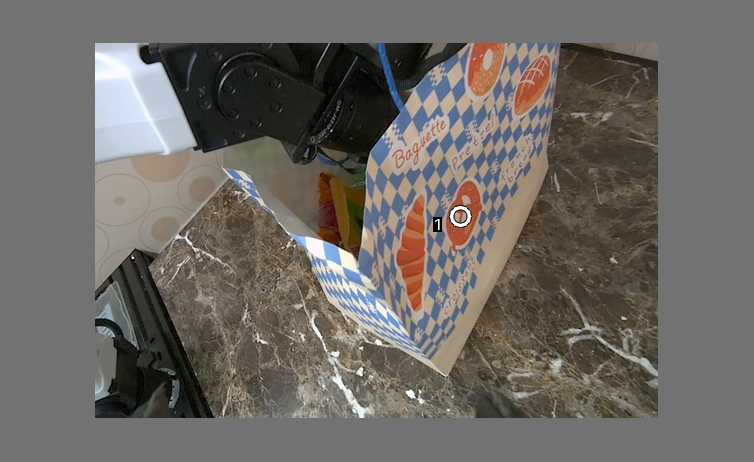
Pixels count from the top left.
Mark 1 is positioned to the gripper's right.
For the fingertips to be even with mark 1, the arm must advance 0.169 meters.
